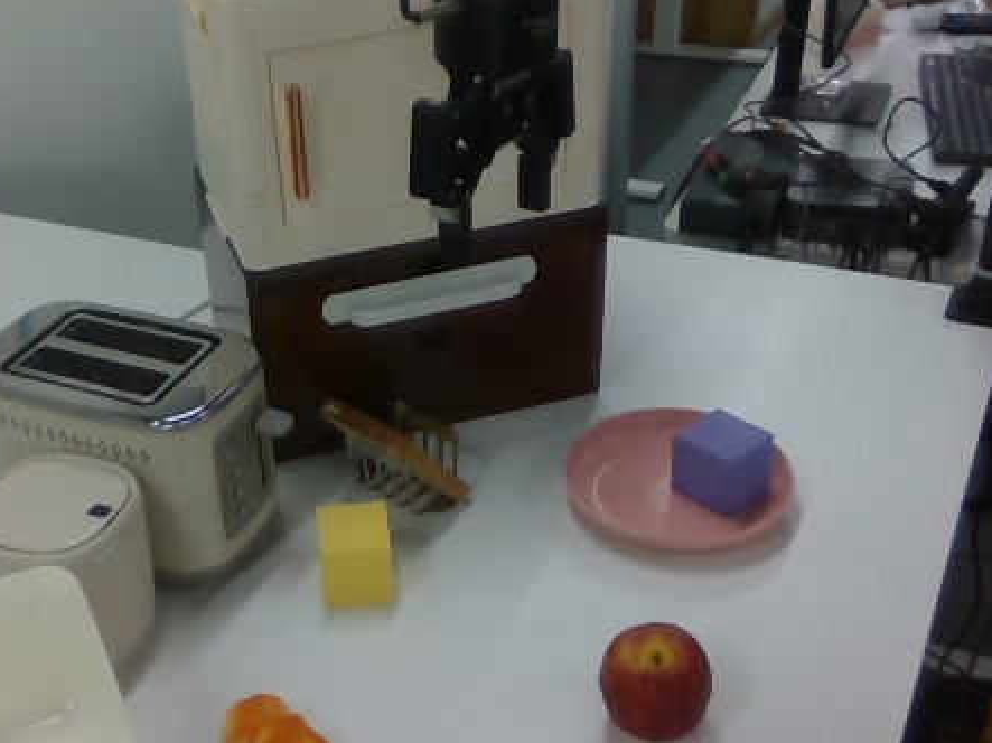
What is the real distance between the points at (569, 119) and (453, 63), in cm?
12.4
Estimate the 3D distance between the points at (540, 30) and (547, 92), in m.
0.096
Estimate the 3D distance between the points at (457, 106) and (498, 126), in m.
0.032
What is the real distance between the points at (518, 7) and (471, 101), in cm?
6.1
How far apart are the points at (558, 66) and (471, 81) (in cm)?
9.4
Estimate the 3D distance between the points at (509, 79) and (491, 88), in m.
0.020
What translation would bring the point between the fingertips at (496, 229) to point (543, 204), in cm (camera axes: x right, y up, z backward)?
3.4, 1.9, -2.1
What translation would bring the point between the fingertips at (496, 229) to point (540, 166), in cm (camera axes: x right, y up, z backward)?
3.1, 4.2, -0.9
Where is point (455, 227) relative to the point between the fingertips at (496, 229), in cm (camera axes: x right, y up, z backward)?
-3.2, -0.4, 5.0
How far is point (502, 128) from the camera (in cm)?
83.5
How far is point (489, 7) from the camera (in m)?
0.790
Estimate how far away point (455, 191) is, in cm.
83.3
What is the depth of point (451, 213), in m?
0.841
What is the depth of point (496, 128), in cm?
83.0
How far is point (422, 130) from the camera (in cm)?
81.3
